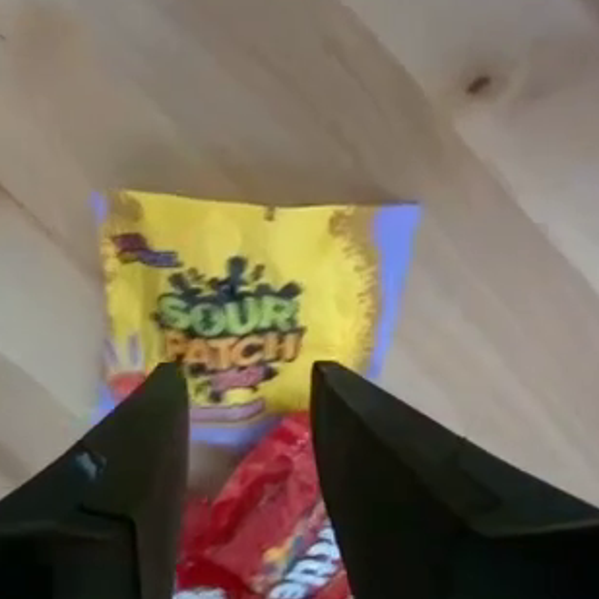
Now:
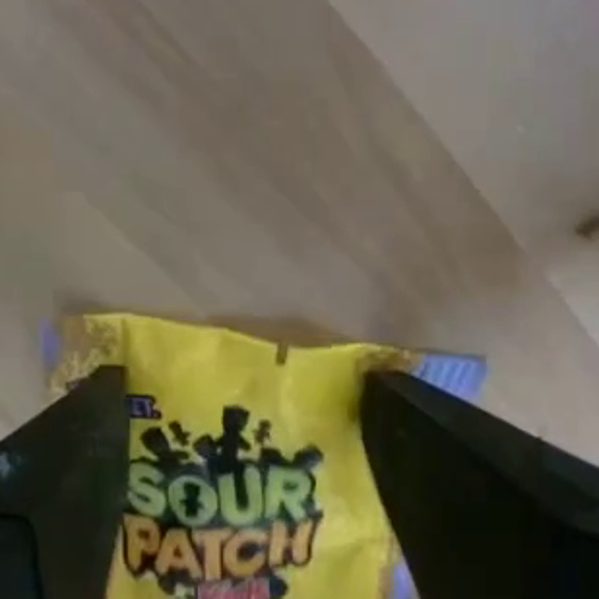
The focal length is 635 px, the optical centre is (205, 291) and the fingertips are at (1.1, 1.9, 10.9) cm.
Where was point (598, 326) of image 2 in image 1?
[497, 165]
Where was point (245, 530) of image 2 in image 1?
[246, 337]
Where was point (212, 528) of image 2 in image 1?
[222, 337]
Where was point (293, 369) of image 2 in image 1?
[280, 223]
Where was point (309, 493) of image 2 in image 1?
[293, 314]
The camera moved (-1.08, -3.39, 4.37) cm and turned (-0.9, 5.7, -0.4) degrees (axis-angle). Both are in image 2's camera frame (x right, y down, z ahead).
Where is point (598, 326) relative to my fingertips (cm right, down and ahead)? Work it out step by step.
Same point in image 1: (497, 165)
Lens distortion: small
Corrected for the turn = (497, 165) rotated by (0.9, -5.7, 0.4) degrees = (425, 162)
Disparity in x = 425 - 598 = -173 px
Pixels from centre = 425 - 205 = 220 px
Depth = (focal length * move right - pixels from centre * move ahead) / disparity = (635 * (-1.08) - 220 * 4.37) / (-173) = (-685.8 - 961.4) / (-173) = -1647.2 / (-173) = 9.5 cm
Right of the camera = (x - centre x) * depth / focal length = (598 - 205) * 9.5 / 635 = 5.9 cm
Down from the camera = (y - centre y) * depth / focal length = (326 - 291) * 9.5 / 635 = 0.5 cm
Offset = (right, down, depth) - fingertips = (5.9, 0.5, 9.5) - (1.1, 1.9, 10.9) = (4.8, -1.4, -1.4) cm
Between the fingers? maybe
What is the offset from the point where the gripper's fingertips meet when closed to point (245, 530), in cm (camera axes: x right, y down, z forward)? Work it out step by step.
Same point in image 1: (246, 337)
Lens distortion: small
Corrected for the turn = (246, 337) rotated by (0.9, -5.7, 0.4) degrees = (182, 327)
Disparity in y = 327 - 530 = -203 px
Pixels from centre = 327 - 291 = 36 px
Depth = (focal length * move down - pixels from centre * move ahead) / disparity = (635 * (-3.39) - 36 * 4.37) / (-203) = (-2152.65 - 157.32) / (-203) = -2309.97 / (-203) = 11.4 cm
Right of the camera = (x - centre x) * depth / focal length = (245 - 205) * 11.4 / 635 = 0.7 cm
Down from the camera = (y - centre y) * depth / focal length = (530 - 291) * 11.4 / 635 = 4.3 cm
Offset = (right, down, depth) - fingertips = (0.7, 4.3, 11.4) - (1.1, 1.9, 10.9) = (-0.4, 2.4, 0.5) cm
Between the fingers? no
